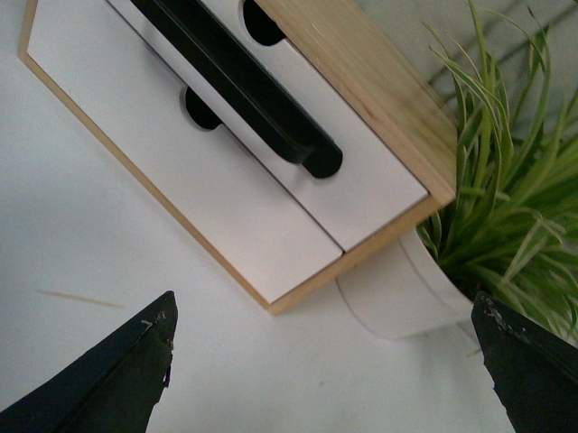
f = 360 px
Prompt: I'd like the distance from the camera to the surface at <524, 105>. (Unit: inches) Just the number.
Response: 14.7

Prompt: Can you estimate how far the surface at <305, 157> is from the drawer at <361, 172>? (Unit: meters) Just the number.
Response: 0.041

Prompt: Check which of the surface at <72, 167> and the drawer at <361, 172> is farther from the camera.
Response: surface at <72, 167>

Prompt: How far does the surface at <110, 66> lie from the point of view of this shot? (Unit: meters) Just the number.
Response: 0.306

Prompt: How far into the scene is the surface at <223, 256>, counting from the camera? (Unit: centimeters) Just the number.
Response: 35.1

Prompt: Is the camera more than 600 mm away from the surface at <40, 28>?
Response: nope

